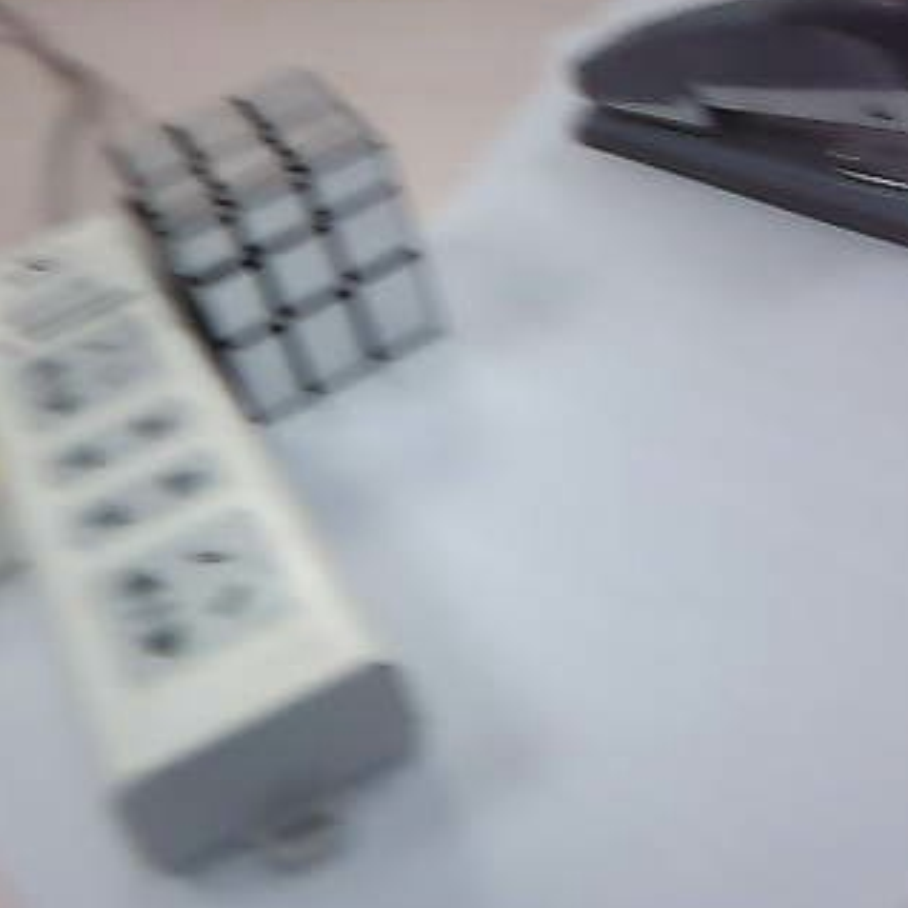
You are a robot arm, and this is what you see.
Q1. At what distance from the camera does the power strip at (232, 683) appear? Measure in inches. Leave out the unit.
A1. 8.9

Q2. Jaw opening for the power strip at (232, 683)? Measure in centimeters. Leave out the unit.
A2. 5.2

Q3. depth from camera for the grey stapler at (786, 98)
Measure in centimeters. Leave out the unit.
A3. 33.1

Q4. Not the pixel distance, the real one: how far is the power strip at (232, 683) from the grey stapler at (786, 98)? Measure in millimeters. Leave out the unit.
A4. 214

